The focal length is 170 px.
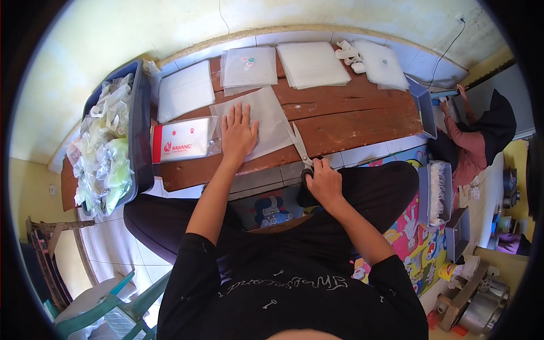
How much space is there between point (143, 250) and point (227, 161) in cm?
84.4

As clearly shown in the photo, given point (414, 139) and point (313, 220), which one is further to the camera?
point (414, 139)

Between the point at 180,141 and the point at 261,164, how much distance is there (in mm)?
257

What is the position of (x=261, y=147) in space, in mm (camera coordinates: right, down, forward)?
(-35, -81, 475)

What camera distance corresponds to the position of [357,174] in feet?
1.806

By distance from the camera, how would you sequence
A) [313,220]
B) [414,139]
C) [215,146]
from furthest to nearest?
[414,139]
[313,220]
[215,146]

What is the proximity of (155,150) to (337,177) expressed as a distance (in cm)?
54.2

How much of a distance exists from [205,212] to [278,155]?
245 mm

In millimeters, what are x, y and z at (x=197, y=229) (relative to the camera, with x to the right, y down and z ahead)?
(-161, 110, 326)

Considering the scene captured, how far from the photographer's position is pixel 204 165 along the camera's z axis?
471mm

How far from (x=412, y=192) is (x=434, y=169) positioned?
58.3 cm

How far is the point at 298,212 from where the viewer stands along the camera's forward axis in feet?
2.452

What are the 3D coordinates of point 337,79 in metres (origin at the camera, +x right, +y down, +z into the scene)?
(0.207, -0.320, 0.484)

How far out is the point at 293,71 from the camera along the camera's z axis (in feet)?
1.594

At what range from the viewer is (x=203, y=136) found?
0.464 m

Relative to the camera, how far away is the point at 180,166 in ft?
1.505

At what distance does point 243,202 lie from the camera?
75.3cm

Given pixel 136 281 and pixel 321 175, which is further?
pixel 136 281

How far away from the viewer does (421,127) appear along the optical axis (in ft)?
1.639

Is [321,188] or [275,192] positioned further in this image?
[275,192]

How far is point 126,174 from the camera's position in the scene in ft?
1.001

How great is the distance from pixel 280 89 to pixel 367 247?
50.0 centimetres

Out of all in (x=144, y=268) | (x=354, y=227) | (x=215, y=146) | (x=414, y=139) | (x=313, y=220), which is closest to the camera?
(x=354, y=227)
